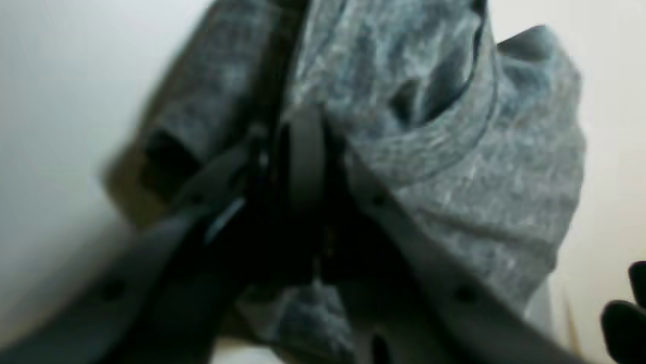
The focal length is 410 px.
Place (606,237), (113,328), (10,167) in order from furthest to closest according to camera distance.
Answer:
(606,237) > (10,167) > (113,328)

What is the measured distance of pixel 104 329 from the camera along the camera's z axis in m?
0.055

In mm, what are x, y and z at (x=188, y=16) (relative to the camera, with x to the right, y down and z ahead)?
(-42, -52, 123)

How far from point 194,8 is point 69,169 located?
61mm

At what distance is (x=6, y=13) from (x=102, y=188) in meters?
0.051

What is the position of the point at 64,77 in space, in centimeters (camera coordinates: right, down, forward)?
(-7.1, -2.9, 10.5)

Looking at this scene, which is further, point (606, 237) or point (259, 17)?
point (606, 237)

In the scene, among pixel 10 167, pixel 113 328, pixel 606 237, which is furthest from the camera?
pixel 606 237

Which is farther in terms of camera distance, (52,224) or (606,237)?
(606,237)

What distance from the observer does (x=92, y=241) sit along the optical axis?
0.375 feet

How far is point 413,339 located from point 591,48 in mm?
361

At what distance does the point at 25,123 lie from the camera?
0.101 meters

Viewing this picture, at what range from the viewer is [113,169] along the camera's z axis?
0.379 feet

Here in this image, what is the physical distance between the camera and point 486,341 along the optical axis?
58 millimetres

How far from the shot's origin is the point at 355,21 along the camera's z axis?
0.449 ft

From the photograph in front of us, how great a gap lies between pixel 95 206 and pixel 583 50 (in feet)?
1.182

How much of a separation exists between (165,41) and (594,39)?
1.162 feet

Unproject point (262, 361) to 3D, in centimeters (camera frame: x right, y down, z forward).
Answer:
(-2.3, 6.7, 15.6)

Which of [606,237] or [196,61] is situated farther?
[606,237]

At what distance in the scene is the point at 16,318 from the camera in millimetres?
104

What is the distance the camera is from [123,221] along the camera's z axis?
11.9cm

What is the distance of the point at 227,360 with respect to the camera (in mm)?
145

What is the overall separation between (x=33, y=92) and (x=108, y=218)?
40 millimetres
